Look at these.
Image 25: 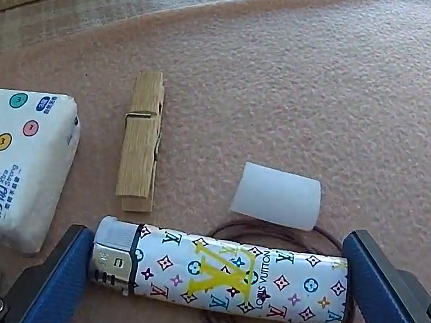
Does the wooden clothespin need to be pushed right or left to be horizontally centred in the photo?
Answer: Right
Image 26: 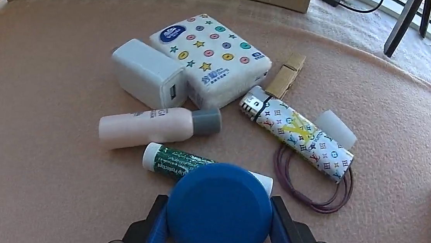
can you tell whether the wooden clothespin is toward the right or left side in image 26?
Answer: Right
